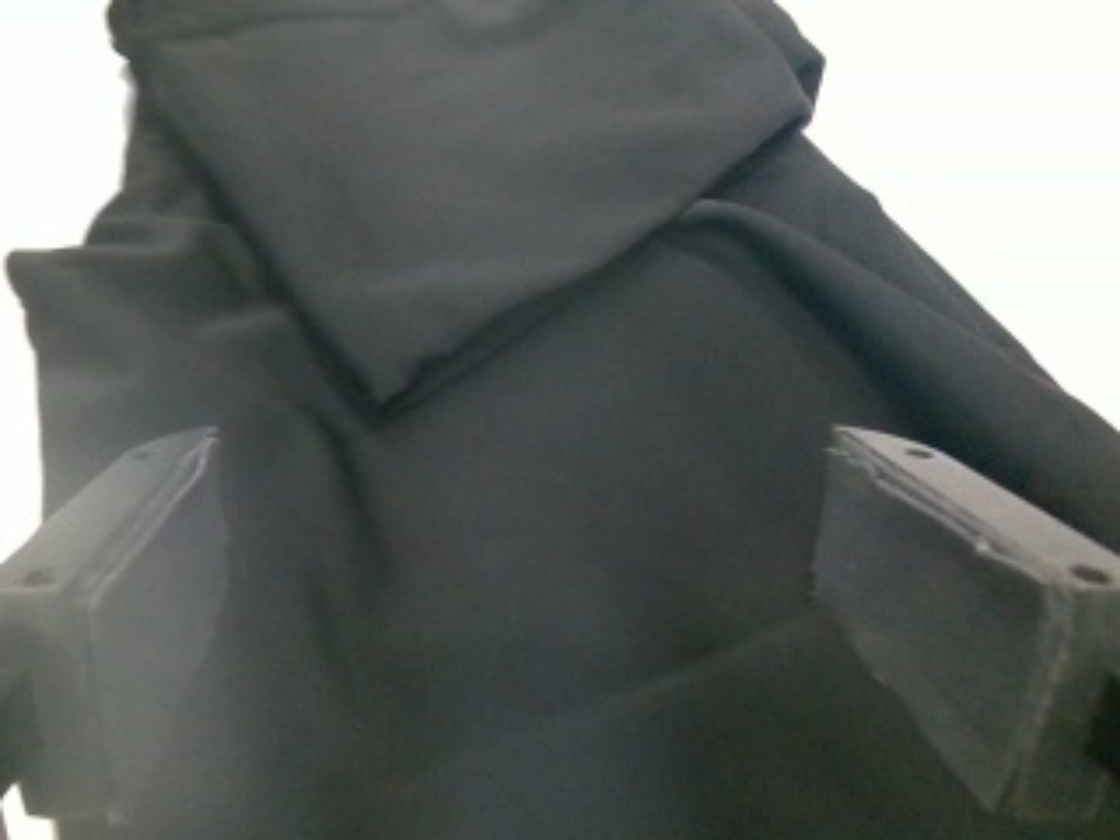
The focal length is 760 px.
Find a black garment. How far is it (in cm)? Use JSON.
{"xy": [484, 257], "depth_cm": 17.1}
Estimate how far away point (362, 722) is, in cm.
11.0
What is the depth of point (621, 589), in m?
0.120
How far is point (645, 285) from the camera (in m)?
0.168
